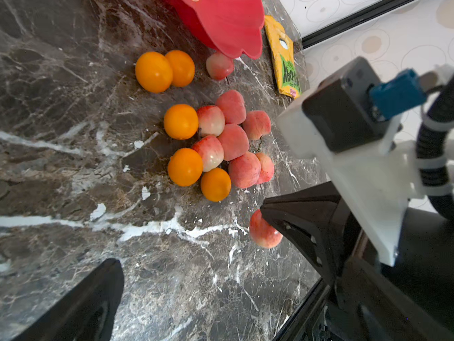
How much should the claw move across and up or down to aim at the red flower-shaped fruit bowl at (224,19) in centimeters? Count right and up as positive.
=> -1.0, +8.7
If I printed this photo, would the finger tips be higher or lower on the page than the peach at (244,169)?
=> lower
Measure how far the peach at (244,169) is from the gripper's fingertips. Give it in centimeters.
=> 17.7
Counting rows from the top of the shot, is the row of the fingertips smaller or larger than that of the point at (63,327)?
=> smaller
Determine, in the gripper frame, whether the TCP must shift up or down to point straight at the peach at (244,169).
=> down
